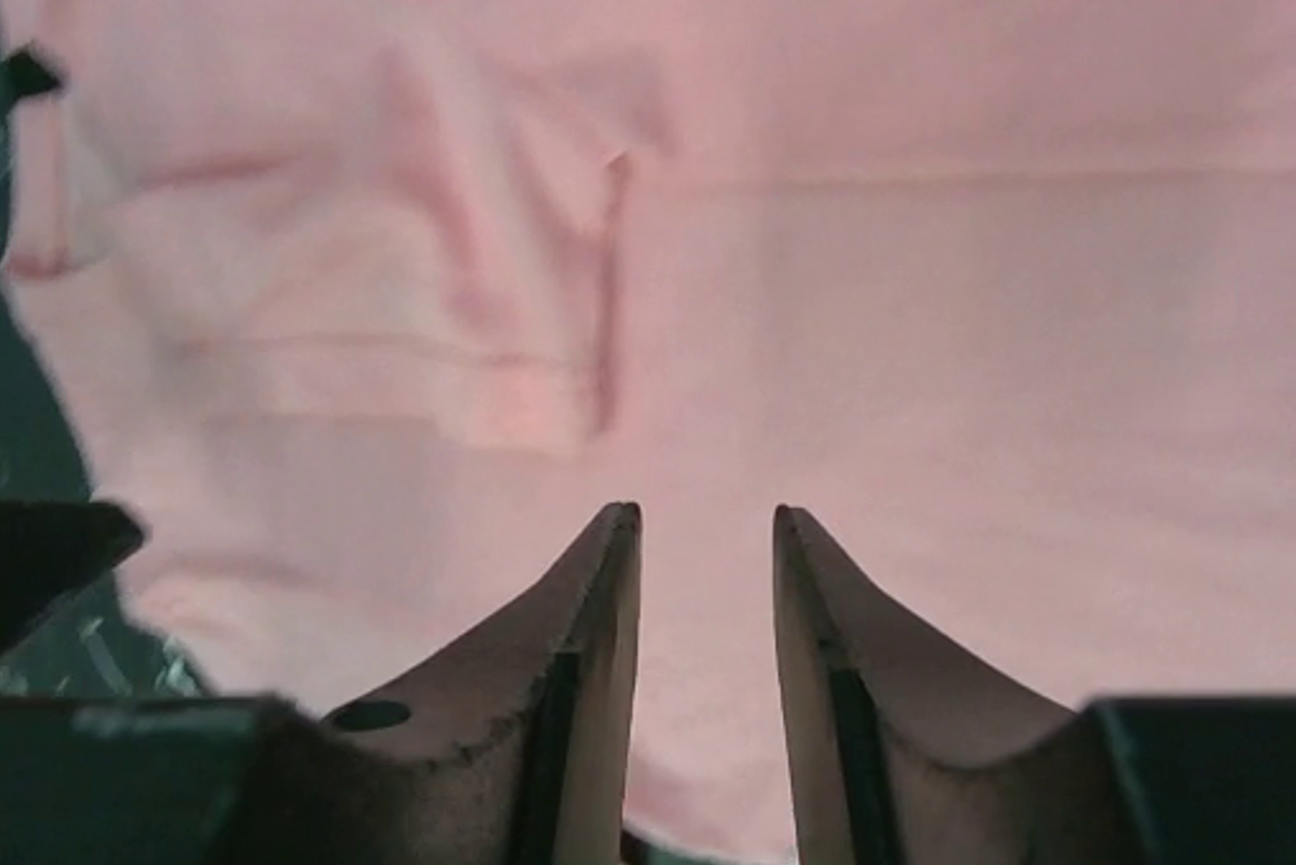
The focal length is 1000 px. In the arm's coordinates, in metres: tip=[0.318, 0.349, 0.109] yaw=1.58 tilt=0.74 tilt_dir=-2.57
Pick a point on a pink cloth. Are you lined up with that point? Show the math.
Pink cloth: pixel (1001, 162)
Spot straight below the gripper: (884, 388)
Gap right in the image ~ 0.023 m
Gap up in the image ~ 0.051 m
Image right, in the arm's axes = (cos(yaw), sin(yaw)) = (cos(1.58), sin(1.58)) = (-0.009, 1.000)
Image up, in the arm's axes = (-sin(yaw), cos(yaw)) = (-1.000, -0.009)
Move = gap right * image right + gap up * image up = 0.023 * (-0.009, 1.000) + 0.051 * (-1.000, -0.009) = (-0.051, 0.023) m
New position = tip + move = (0.318, 0.349) + (-0.051, 0.023) = (0.267, 0.372) m
Length of the move = sqrt((-0.051)**2 + 0.023**2) = 0.056 m
Lined up (within 0.02 m)? 0.056 >= 0.02, so no
